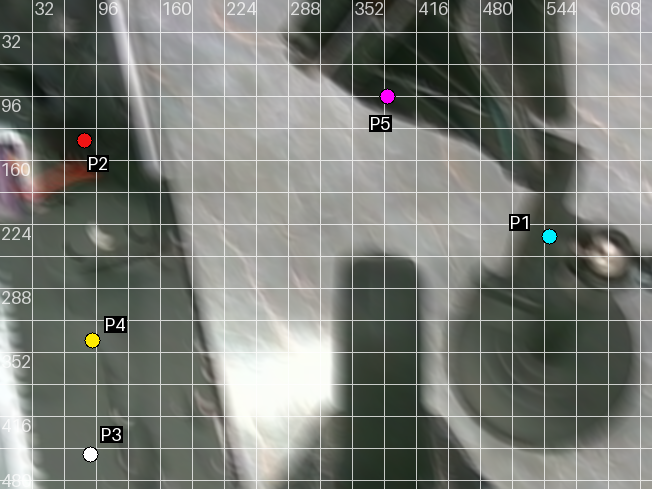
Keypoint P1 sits 289 millimetres from the camera.
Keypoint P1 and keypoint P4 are 311 millimetres apart.
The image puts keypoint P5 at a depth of 287 millimetres.
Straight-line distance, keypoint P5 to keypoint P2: 281 millimetres.
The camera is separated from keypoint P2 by 509 millimetres.
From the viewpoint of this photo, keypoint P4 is 492 millimetres away.
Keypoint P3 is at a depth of 466 millimetres.
